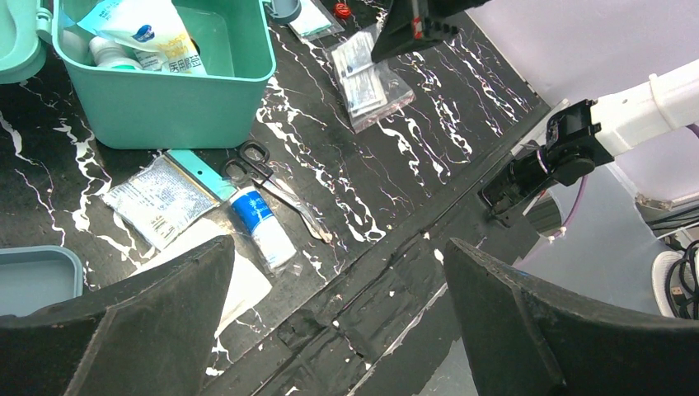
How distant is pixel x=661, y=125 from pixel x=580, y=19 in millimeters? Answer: 359 millimeters
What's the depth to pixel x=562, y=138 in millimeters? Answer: 465 millimeters
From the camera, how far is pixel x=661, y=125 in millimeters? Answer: 399 millimeters
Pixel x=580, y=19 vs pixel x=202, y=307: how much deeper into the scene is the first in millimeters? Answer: 530 millimeters
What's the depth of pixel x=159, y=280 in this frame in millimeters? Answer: 92 millimeters
